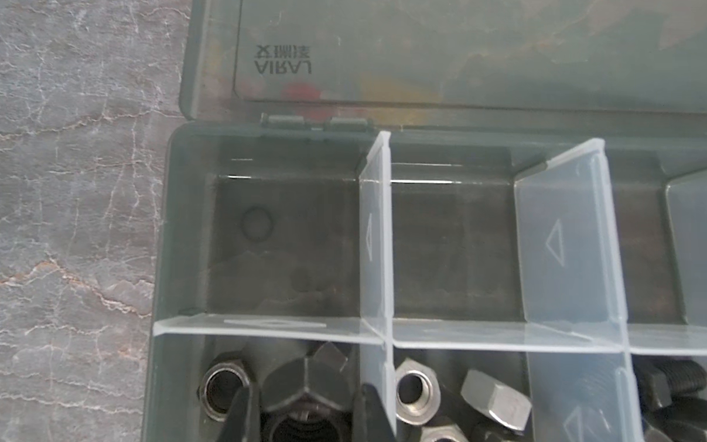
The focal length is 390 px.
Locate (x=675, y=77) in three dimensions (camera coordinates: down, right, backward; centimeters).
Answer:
(-6.9, 16.1, -21.5)

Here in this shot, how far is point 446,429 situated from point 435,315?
41mm

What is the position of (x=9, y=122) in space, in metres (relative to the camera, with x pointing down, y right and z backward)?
(-0.044, -0.168, -0.169)

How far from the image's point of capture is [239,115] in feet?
0.522

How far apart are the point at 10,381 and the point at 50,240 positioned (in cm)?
5.7

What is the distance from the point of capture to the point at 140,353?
0.544ft

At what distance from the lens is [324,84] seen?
0.174m

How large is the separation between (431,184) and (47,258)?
18.0cm

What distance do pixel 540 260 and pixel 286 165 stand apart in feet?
0.370

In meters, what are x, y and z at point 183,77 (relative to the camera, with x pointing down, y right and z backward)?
(-0.057, -0.072, -0.154)

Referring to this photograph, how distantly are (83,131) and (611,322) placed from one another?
8.87 inches

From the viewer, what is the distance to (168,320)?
0.407ft

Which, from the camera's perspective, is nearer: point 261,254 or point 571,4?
point 261,254

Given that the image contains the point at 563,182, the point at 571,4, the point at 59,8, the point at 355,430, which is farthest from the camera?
the point at 571,4

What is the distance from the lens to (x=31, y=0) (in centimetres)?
17.7

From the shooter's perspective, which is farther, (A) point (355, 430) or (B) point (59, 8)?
(B) point (59, 8)

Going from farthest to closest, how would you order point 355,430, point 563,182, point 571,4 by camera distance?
point 571,4 > point 563,182 > point 355,430

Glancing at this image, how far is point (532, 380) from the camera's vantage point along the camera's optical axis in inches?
7.13

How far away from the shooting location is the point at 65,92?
0.572 ft

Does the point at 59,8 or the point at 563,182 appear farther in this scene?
the point at 59,8

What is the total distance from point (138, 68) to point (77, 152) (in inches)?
1.91

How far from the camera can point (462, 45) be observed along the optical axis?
20.3 centimetres

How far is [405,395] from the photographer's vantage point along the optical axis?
172mm
